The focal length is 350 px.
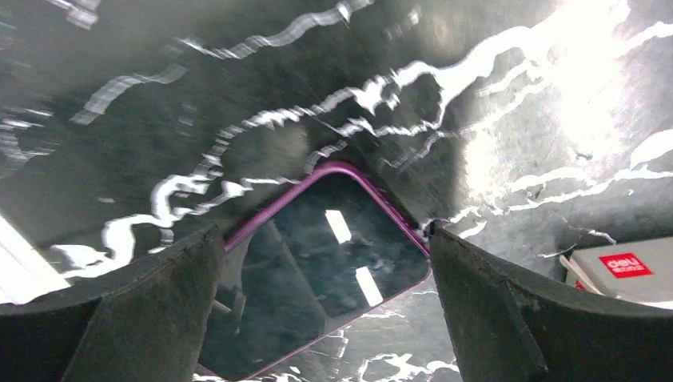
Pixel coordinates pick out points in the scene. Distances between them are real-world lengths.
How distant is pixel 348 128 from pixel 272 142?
1.20 inches

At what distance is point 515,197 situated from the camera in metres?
0.140

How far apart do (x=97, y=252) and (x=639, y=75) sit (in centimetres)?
24.2

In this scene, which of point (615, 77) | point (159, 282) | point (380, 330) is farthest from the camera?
point (380, 330)

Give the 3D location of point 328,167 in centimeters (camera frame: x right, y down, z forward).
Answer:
(-0.3, -0.9, 14.0)

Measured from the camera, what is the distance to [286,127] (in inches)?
5.28

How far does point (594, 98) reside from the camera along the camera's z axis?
0.119m

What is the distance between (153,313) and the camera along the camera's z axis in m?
0.090

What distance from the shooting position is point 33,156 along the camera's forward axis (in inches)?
5.92

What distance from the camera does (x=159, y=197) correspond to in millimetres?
155

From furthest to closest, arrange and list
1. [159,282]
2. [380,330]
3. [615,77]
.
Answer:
[380,330], [615,77], [159,282]

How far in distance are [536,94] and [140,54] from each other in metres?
0.143

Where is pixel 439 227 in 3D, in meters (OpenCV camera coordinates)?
(0.044, 0.016, 0.149)

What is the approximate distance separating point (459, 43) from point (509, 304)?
0.271ft

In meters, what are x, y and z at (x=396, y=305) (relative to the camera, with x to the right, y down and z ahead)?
(0.030, 0.058, 0.174)

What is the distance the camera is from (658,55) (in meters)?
0.112

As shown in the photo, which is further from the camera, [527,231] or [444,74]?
[527,231]

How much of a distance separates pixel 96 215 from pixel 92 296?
0.110 metres

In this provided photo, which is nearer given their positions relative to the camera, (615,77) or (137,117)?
(615,77)

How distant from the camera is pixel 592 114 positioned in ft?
0.401

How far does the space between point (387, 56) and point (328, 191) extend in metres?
0.057

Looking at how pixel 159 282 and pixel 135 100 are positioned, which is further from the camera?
pixel 135 100

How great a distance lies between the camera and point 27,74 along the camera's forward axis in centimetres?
13.3
